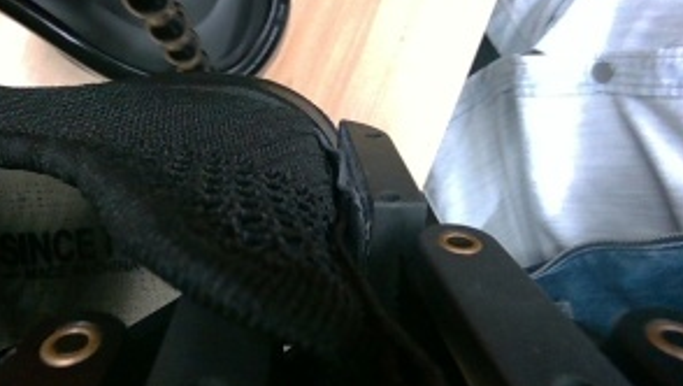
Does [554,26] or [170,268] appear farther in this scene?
[554,26]

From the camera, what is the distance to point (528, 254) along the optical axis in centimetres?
45.2

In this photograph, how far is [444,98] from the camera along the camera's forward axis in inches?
15.73

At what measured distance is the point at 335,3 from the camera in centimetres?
38.7

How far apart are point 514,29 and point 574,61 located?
8.4 cm

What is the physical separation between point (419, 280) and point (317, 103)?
31.8 centimetres

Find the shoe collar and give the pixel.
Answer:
(235, 175)

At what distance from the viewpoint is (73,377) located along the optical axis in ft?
0.186

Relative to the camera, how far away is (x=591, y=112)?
0.409 m

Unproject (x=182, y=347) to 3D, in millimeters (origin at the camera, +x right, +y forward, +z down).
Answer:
(-20, 61, 19)

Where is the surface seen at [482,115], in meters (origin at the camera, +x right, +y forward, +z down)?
(0.123, 0.462, -0.070)

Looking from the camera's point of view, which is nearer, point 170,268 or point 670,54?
point 170,268

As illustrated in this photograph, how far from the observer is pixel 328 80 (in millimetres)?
387

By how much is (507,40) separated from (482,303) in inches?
17.93

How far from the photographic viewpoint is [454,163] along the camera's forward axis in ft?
1.518

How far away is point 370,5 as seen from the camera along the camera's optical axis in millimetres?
391

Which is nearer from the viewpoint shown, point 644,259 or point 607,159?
point 644,259

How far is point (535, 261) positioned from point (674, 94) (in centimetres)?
16.2
